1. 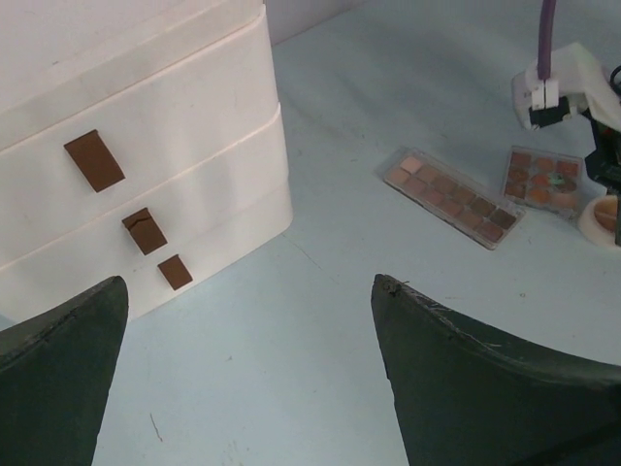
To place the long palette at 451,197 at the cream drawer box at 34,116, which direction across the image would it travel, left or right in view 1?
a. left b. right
a.

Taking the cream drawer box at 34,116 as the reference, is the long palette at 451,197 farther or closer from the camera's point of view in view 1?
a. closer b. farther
b.

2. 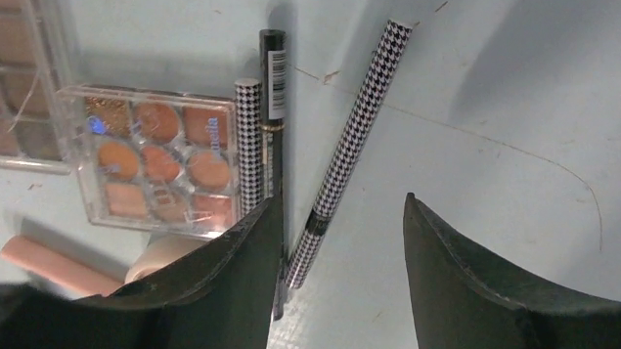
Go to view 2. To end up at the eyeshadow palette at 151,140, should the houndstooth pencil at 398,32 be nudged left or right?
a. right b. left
b.

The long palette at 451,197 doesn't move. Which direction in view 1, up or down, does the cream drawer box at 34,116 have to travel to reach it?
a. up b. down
b.

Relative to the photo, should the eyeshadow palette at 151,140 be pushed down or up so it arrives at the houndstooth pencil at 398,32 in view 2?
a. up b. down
a.

